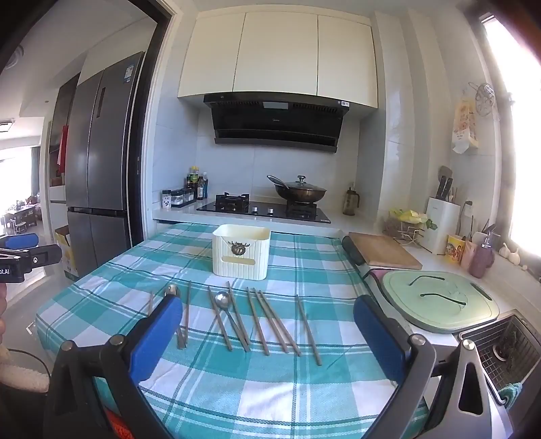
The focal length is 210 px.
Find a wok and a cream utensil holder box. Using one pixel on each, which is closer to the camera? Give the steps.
Wok: pixel (299, 191), depth ~ 113.4 cm
Cream utensil holder box: pixel (239, 247), depth ~ 56.3 cm
Depths: 56.3 < 113.4
Closer: cream utensil holder box
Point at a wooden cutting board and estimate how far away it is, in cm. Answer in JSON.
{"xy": [380, 250], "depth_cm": 66.8}
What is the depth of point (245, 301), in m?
0.492
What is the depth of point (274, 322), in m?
0.424
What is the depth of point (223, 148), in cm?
149.1
